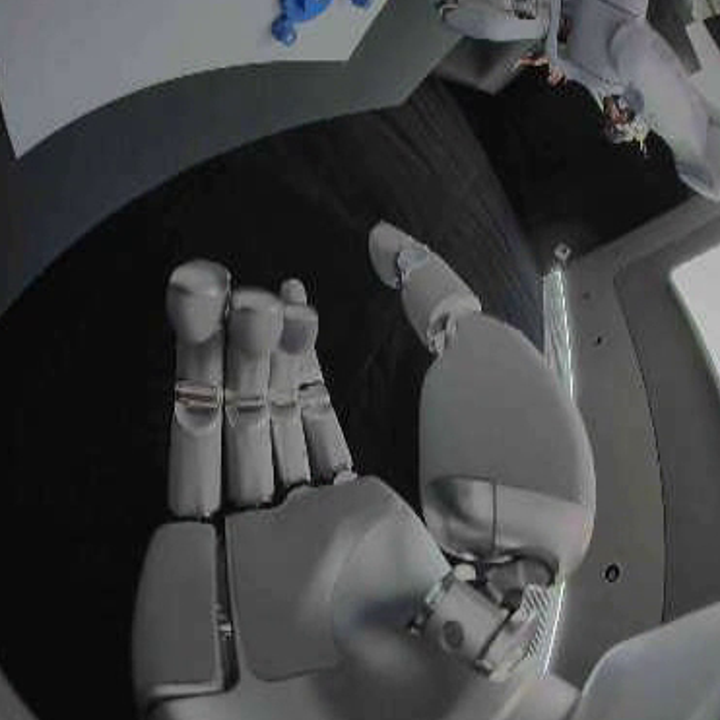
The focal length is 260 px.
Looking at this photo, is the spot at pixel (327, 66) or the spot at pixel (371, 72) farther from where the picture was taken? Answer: spot at pixel (371, 72)
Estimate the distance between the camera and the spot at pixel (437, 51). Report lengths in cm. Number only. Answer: 43.2
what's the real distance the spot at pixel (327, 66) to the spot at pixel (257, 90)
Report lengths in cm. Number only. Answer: 11.6
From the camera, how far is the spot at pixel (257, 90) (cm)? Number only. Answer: 21.1
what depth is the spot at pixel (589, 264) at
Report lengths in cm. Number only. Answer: 211.0
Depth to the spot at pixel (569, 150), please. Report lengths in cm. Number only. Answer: 170.0
